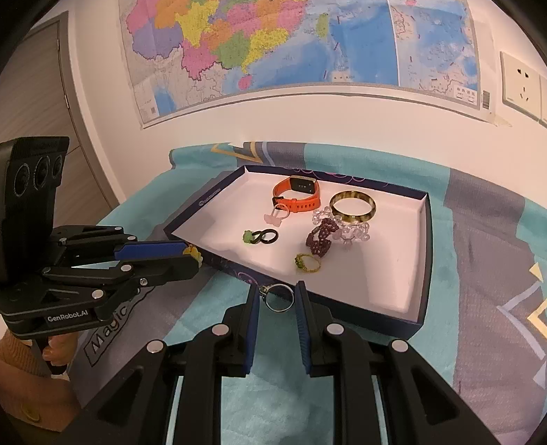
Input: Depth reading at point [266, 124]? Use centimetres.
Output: Around 39.7 centimeters.
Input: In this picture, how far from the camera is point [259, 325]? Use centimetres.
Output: Around 17.0 centimeters.
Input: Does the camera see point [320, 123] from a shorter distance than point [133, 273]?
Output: No.
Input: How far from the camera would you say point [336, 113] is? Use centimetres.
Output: Around 31.4 centimeters.
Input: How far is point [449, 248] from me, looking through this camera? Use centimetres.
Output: Around 18.5 centimeters.
